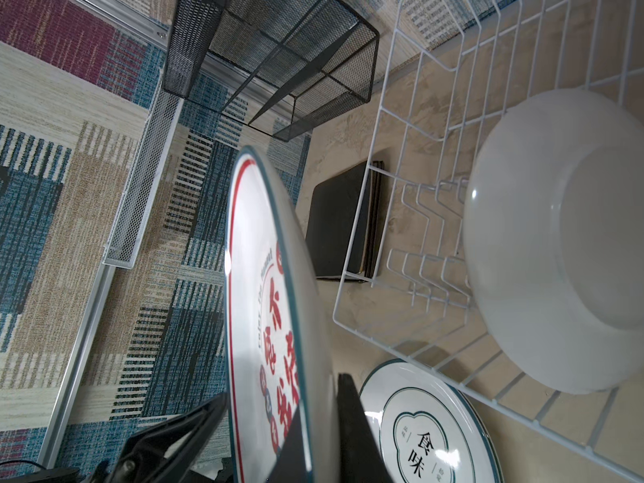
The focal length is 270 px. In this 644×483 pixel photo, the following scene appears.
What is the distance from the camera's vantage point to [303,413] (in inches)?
2.59

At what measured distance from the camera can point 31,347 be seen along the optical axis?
56.5cm

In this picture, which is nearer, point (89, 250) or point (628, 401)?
point (628, 401)

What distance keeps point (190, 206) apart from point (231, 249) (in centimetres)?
58.3

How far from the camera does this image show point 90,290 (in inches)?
24.08

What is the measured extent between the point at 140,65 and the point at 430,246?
2.449 ft

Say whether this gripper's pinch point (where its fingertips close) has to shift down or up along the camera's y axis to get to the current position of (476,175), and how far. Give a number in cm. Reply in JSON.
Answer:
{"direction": "up", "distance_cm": 8.9}

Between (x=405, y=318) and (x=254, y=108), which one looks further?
(x=254, y=108)

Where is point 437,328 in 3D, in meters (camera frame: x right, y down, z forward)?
(0.156, 0.109, 0.362)

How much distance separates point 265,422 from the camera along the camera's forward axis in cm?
17.6

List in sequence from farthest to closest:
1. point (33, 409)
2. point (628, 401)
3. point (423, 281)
point (33, 409) > point (423, 281) > point (628, 401)

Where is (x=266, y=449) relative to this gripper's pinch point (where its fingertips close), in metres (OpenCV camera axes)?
(-0.036, 0.073, 0.078)

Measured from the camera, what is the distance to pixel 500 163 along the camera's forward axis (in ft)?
0.539

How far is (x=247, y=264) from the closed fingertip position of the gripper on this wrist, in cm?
11.6

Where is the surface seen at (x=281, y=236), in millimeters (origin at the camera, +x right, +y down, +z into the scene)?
(-12, -1, 83)

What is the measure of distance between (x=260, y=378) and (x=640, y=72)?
1.372 ft

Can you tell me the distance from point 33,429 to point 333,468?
83.8 cm

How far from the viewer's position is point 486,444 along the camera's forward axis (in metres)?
0.263

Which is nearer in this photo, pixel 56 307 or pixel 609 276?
pixel 609 276

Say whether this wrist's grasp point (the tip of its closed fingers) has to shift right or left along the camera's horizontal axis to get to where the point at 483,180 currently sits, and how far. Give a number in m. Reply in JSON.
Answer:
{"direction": "right", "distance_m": 0.099}

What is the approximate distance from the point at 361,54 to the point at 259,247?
49.9 cm

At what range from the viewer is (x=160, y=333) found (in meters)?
0.691

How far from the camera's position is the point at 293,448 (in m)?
0.064

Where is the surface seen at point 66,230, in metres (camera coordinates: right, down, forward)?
(-0.538, -0.023, 0.586)

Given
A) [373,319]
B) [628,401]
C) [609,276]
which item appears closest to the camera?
[609,276]

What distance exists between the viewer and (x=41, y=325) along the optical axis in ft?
1.876

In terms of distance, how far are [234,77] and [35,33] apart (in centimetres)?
37.6
